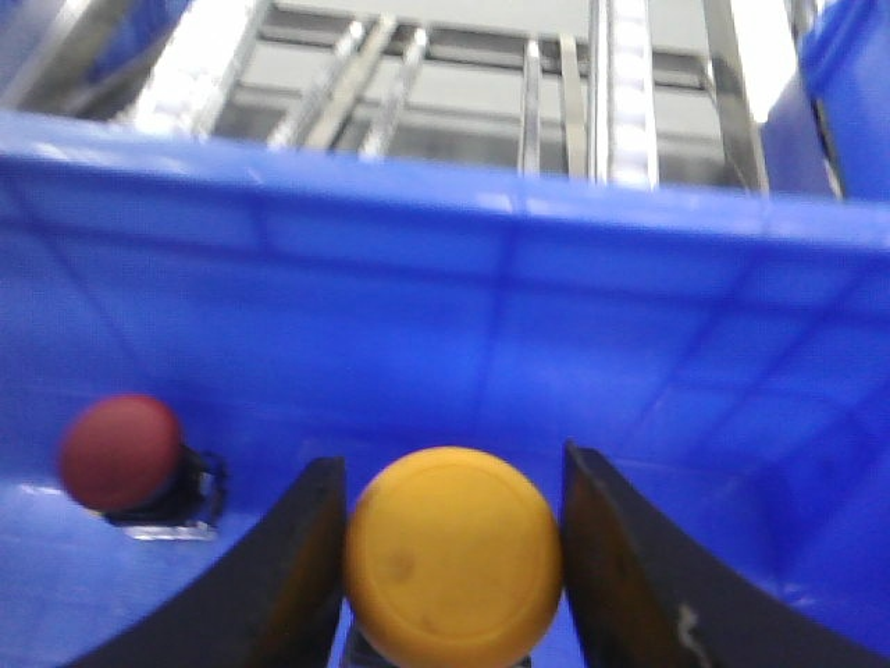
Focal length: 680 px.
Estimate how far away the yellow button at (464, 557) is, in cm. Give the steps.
Actual span ≈ 3.3 cm
Opposite edges: (345, 557), (561, 557)
Span in the image = 561 - 345 = 216 px
Depth = focal length · actual span / span in the image = 680 · 3.3 / 216 = 10.4 cm
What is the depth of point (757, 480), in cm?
27.8
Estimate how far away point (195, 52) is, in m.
0.46
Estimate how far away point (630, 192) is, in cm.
18.1
